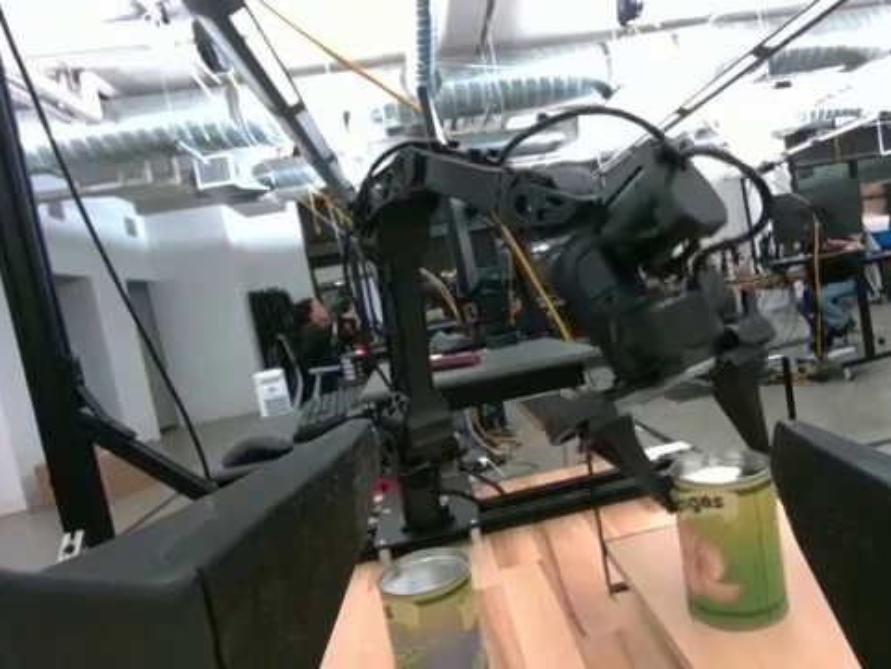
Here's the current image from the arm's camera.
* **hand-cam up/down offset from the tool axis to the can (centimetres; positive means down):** 20.2
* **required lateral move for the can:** right
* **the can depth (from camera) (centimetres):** 38.6
